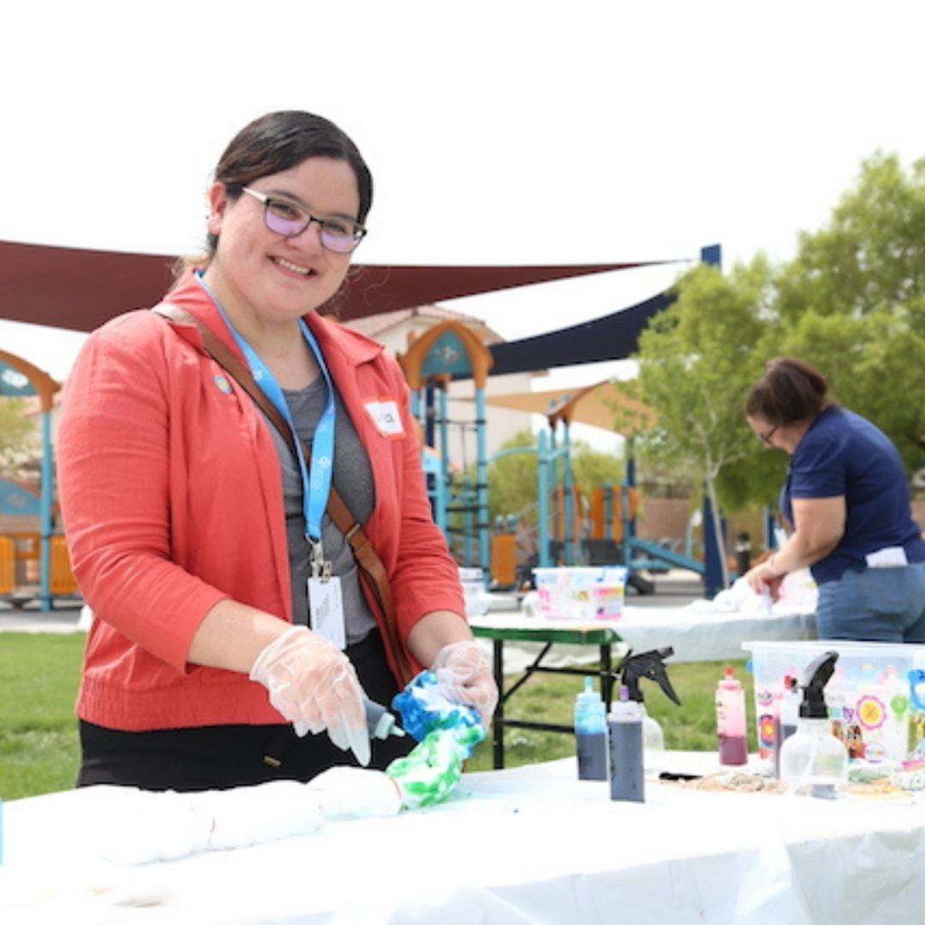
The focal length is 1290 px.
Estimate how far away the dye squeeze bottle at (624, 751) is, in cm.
177.9
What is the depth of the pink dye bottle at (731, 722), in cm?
234.6
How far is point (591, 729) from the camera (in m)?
1.928
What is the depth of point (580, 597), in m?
4.754
